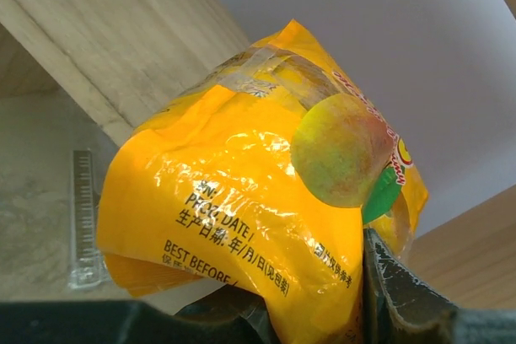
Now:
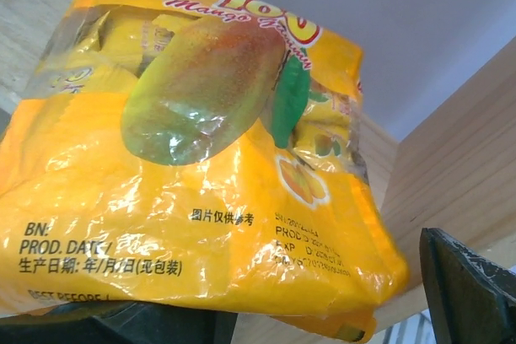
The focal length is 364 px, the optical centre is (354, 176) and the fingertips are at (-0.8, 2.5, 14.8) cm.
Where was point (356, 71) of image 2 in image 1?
[421, 208]
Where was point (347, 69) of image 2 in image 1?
[418, 203]
